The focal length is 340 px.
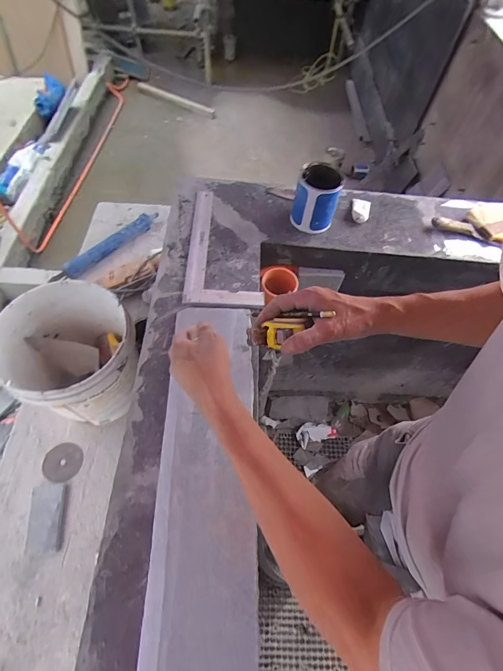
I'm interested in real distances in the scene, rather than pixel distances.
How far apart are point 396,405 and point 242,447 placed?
5.772 feet

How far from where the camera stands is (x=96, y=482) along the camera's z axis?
0.904m

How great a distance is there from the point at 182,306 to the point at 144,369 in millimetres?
150

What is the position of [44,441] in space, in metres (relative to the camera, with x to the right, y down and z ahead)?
(-0.580, 0.298, 0.948)

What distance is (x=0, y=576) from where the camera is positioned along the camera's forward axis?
2.630 feet

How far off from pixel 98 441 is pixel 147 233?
33.14 inches

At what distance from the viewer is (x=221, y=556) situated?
47.0cm

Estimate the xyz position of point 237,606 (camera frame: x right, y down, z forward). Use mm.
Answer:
(-18, 356, 445)

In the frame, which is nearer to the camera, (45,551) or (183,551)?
(183,551)

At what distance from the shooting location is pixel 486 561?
0.630 ft

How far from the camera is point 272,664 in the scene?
1.366 feet

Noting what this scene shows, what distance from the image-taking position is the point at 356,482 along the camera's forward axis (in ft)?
1.822

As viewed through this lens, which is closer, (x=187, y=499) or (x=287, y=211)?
(x=187, y=499)

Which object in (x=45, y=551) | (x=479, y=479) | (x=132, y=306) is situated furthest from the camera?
(x=132, y=306)

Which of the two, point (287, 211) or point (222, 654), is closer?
point (222, 654)

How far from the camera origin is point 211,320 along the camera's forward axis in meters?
0.666

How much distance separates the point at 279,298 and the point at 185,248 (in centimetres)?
41.9

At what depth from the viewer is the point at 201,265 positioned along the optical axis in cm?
75.3

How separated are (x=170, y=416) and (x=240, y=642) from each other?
30.9cm

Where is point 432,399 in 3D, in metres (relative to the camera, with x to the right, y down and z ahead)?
(0.975, 0.347, 1.825)

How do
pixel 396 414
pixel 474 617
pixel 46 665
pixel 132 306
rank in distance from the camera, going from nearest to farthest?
pixel 474 617
pixel 46 665
pixel 132 306
pixel 396 414

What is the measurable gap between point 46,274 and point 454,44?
2.806 metres

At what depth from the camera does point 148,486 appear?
523 millimetres
